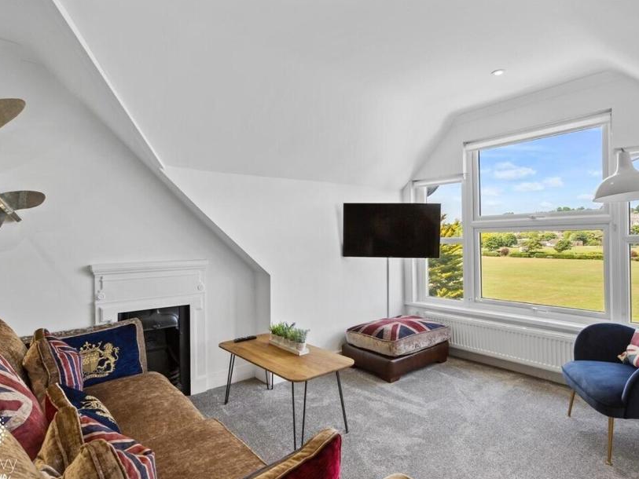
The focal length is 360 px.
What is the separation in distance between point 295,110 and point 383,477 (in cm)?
262

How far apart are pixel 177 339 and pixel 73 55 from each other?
2.25m

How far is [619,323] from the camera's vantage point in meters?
3.03

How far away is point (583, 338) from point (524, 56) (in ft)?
7.03

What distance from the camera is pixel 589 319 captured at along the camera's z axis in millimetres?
3183

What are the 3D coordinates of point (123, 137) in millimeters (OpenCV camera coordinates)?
(-1490, -783, 2806)

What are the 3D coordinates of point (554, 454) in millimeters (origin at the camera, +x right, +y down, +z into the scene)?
(1458, 1332, 2191)

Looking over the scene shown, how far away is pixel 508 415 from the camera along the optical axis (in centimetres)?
269

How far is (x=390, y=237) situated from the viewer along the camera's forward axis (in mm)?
3978

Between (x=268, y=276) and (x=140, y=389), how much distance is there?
1527mm

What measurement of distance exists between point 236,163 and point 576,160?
3.18 m

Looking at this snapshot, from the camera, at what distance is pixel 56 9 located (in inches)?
71.3

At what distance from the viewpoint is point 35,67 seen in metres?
2.60

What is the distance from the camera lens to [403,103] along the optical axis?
11.2 ft

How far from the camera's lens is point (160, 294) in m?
3.08

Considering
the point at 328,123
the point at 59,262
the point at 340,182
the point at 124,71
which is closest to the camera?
the point at 124,71

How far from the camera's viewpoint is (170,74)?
2322mm

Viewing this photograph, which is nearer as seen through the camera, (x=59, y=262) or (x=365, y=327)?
(x=59, y=262)

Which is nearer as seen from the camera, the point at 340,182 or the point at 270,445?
the point at 270,445

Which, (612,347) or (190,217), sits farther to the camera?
(190,217)

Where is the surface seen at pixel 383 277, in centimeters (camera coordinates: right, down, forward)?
(80, 48, 447)

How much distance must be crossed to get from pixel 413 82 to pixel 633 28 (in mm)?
1506

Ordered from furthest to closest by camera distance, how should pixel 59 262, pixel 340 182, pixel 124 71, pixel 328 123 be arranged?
pixel 340 182 → pixel 328 123 → pixel 59 262 → pixel 124 71
